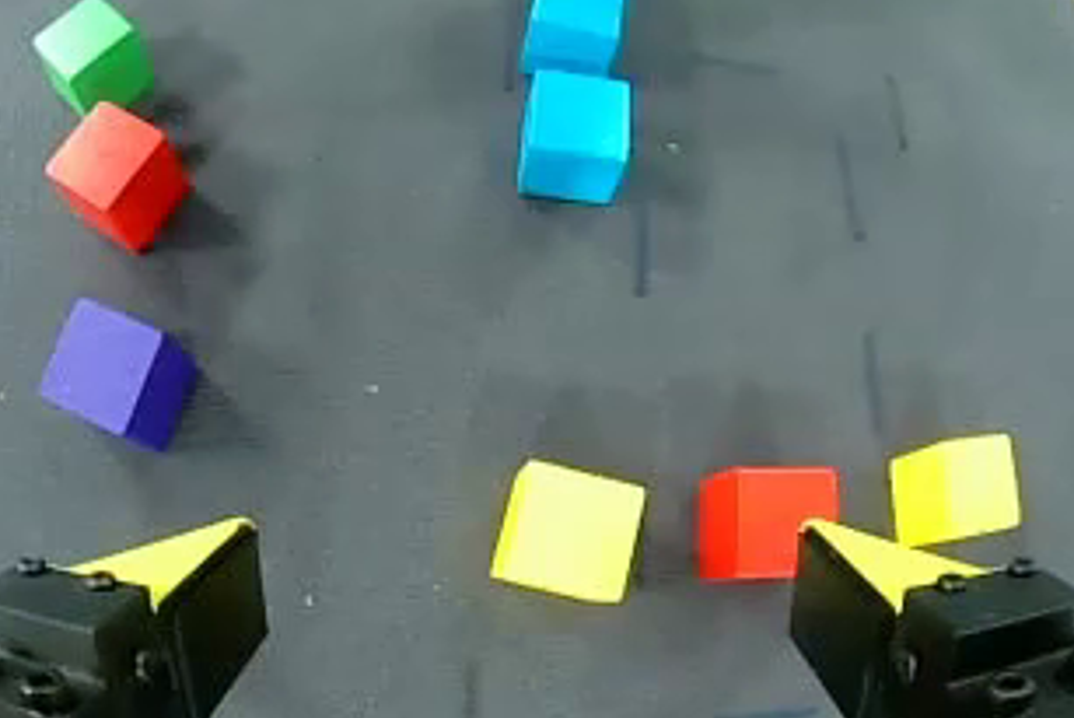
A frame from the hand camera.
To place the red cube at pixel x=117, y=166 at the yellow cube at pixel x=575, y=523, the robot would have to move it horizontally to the right in the image.
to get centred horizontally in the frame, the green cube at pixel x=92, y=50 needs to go right.
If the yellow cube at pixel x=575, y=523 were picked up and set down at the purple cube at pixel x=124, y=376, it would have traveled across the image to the left.
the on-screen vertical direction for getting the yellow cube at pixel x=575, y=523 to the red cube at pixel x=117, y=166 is up
